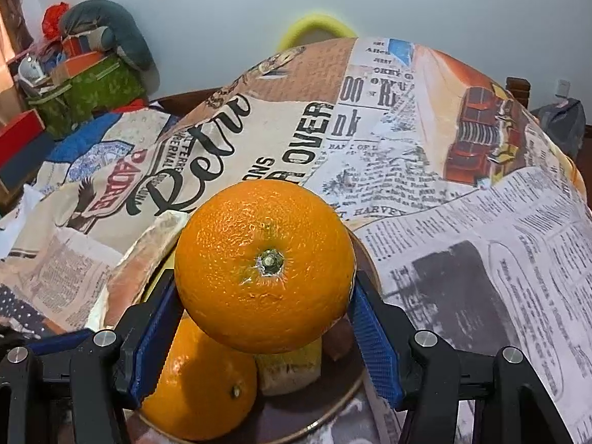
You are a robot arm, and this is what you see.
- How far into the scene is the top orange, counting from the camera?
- 9.1 centimeters.
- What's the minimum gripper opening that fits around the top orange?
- 5.8 centimeters.
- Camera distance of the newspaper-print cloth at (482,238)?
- 20.2 centimeters.
